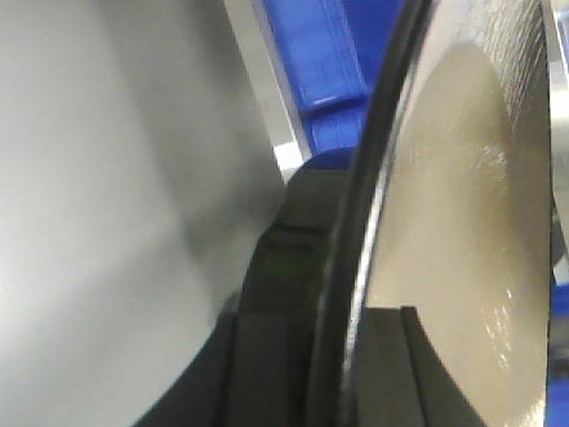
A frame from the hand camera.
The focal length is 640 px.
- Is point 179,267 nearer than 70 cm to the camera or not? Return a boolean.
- False
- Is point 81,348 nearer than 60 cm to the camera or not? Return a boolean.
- False
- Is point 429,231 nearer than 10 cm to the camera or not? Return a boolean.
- False
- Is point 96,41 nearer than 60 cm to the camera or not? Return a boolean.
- False
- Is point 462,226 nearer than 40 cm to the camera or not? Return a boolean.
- True
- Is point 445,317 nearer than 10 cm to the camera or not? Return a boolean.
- False
